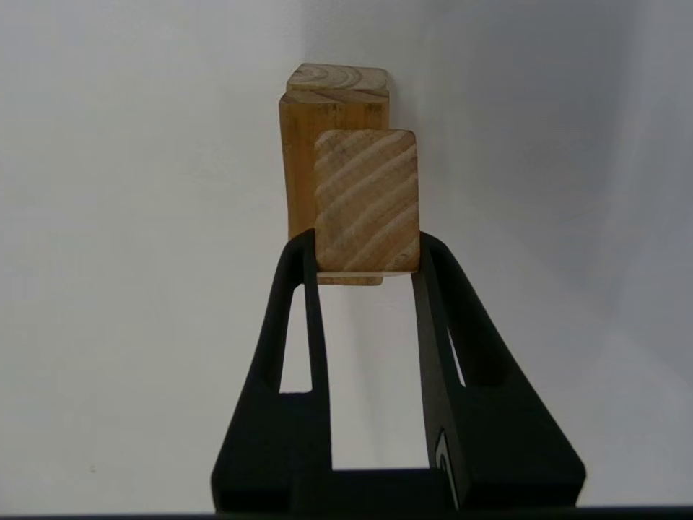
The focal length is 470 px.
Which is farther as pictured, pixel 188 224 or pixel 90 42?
pixel 188 224

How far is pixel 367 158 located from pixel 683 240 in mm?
144

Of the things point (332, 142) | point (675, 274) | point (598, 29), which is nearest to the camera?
point (332, 142)

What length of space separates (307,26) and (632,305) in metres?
0.168

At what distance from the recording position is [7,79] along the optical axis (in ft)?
0.577

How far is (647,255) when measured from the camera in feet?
0.597

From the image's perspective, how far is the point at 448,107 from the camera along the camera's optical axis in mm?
161

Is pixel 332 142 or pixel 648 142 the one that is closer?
pixel 332 142

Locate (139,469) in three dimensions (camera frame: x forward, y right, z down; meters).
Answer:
(0.326, -0.148, 0.150)

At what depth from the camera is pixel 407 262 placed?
0.344ft

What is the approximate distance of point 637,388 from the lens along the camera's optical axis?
0.221 metres

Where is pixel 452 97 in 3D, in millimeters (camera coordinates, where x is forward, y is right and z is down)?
(159, 36, -55)

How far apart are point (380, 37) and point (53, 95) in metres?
0.128

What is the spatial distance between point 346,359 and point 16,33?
0.192 meters

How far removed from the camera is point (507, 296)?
0.661 feet

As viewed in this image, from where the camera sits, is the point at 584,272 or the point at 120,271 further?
the point at 120,271

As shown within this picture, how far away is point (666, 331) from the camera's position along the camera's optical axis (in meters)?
0.201

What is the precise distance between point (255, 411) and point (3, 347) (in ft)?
0.901

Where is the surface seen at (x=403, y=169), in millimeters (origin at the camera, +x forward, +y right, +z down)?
(103, 12, -20)

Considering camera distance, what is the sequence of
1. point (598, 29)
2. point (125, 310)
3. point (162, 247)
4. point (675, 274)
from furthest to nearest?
point (125, 310) > point (162, 247) > point (675, 274) > point (598, 29)

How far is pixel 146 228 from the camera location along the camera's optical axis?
0.206 meters

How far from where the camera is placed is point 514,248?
7.39 inches

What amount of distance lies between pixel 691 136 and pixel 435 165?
83 millimetres
